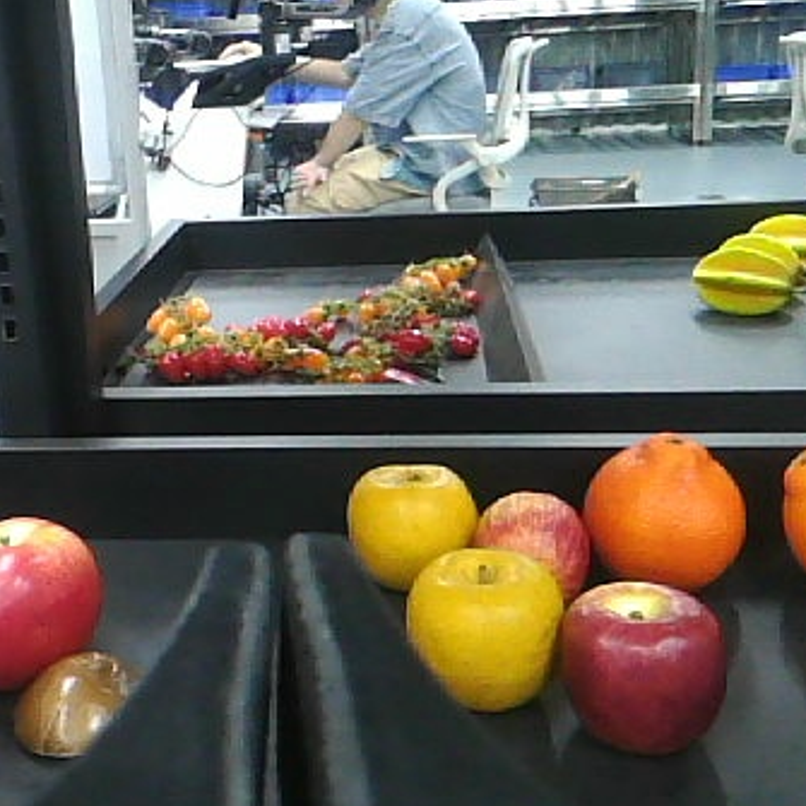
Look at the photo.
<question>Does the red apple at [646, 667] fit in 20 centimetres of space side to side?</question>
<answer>yes</answer>
